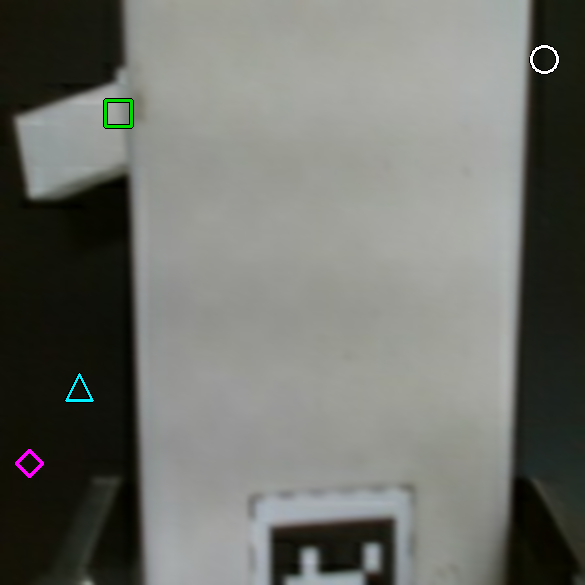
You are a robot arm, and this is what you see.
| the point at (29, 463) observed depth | 22.2cm. |
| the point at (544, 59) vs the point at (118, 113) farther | The point at (544, 59). |
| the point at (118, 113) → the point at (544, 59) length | 23.4cm. |
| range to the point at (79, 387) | 22.3cm. |
